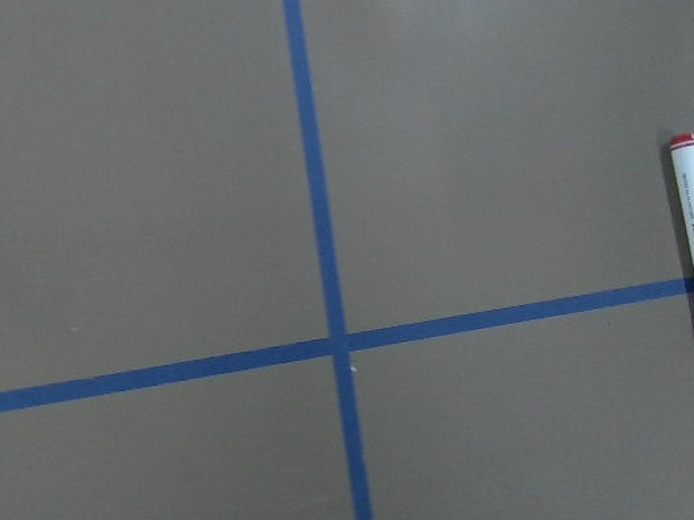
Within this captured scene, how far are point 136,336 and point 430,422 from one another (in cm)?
17.2

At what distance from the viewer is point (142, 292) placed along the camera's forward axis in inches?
12.90

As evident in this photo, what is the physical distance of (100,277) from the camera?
1.062ft

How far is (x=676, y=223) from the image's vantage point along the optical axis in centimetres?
40.8

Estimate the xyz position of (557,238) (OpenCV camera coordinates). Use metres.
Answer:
(0.131, -0.013, 0.388)

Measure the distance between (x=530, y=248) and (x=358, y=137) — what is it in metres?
0.125

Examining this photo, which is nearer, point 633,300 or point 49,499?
point 49,499

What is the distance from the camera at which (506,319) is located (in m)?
0.373

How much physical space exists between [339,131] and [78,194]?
0.487 feet

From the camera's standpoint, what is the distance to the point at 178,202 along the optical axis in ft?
1.105

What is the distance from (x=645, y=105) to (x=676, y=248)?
0.096 m

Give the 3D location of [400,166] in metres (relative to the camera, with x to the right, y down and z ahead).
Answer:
(0.031, -0.055, 0.369)

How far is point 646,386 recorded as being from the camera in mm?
388

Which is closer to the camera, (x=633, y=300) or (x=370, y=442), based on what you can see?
(x=370, y=442)

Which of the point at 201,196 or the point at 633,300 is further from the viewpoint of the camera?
the point at 633,300

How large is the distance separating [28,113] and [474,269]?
0.264m

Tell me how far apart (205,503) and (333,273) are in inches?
5.63

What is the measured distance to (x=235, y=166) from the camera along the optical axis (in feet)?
1.135

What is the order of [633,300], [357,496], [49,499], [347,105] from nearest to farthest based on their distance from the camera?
[49,499] → [357,496] → [347,105] → [633,300]

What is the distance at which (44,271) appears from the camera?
318 millimetres

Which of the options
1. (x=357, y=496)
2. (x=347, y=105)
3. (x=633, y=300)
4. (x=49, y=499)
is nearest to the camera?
(x=49, y=499)

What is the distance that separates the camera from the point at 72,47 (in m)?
0.333

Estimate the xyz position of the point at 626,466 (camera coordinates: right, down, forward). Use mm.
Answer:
(171, 126, 379)
